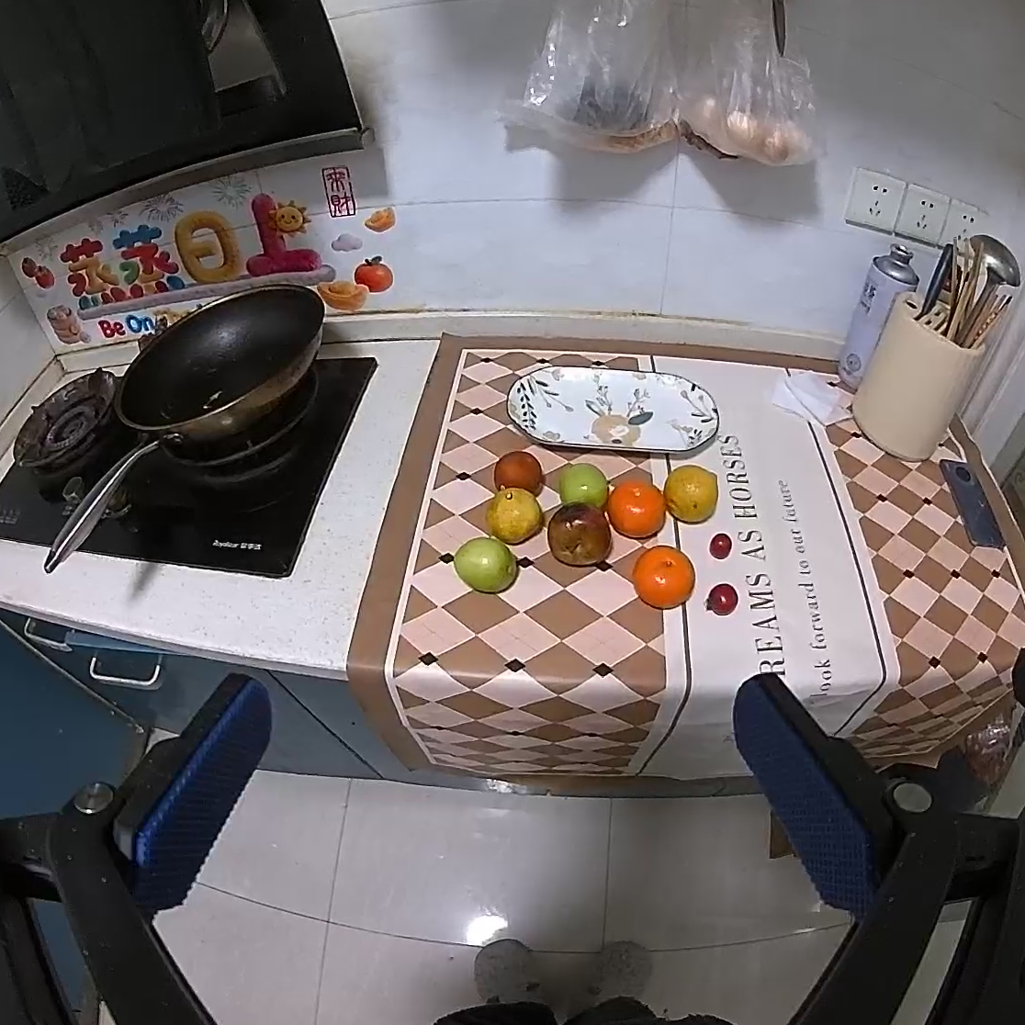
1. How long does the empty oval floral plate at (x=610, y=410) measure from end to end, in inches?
I'd guess 11 inches.
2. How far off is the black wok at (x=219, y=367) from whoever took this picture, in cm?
76 centimeters or so.
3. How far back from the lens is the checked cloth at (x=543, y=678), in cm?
That's 52 centimeters.
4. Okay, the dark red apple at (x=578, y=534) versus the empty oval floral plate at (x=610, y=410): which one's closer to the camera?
Pretty sure it's the dark red apple.
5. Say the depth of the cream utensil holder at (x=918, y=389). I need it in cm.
Roughly 59 centimeters.
